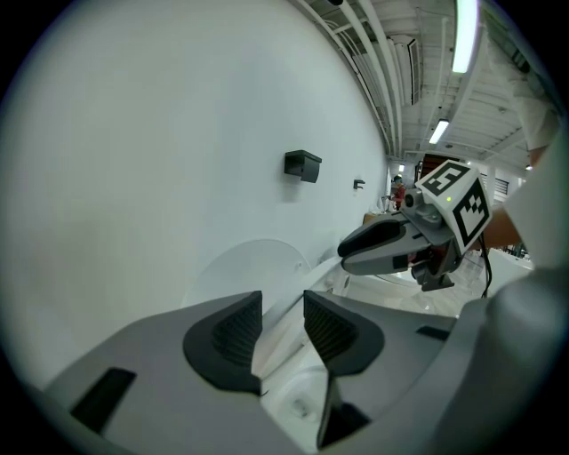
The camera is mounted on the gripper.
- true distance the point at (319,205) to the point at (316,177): 29 cm
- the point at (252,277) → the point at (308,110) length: 87 cm
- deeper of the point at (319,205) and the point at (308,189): The point at (319,205)
